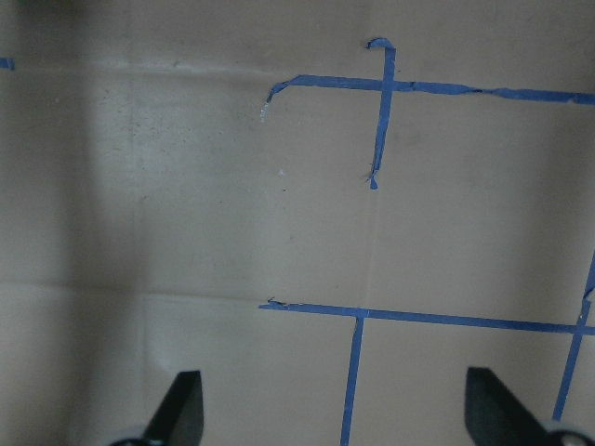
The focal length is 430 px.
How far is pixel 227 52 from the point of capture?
41.5 centimetres

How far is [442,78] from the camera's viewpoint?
41.3cm

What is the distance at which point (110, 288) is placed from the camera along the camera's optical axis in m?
0.482

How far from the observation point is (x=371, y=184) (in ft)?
1.448

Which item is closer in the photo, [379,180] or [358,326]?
[379,180]

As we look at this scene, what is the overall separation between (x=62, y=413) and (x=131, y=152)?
0.340 metres

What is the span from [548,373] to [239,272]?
0.368 meters

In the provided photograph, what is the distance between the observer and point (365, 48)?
0.410 metres

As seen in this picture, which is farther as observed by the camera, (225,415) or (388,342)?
(225,415)

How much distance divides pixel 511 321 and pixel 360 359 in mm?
172

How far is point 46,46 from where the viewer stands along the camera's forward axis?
42.1 cm

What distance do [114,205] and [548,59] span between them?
0.457 m

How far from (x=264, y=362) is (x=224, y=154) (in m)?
0.242

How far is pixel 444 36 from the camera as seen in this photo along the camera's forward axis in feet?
1.325

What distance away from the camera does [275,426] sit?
1.697ft

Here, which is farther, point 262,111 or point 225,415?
point 225,415

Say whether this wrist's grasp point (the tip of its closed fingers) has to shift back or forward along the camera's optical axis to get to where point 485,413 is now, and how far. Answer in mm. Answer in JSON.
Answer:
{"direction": "back", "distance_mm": 30}

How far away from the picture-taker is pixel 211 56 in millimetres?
417

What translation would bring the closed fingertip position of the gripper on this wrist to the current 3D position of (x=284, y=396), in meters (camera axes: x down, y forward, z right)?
(0.148, 0.347, -0.032)

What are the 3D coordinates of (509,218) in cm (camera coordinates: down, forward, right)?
(-0.1, 44.4, 21.3)

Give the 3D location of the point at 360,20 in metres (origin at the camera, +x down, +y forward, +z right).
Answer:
(-0.188, 0.404, 0.054)

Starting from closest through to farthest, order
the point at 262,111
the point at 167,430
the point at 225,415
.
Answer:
the point at 167,430 < the point at 262,111 < the point at 225,415

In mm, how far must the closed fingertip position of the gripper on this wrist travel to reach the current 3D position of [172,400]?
61

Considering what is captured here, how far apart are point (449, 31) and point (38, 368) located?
1.923 feet

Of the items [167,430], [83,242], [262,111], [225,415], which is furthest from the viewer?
[225,415]

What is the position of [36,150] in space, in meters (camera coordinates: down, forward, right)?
(-0.073, 0.446, -0.278)

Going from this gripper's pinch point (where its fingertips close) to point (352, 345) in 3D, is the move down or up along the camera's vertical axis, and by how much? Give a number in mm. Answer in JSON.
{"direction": "down", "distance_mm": 82}
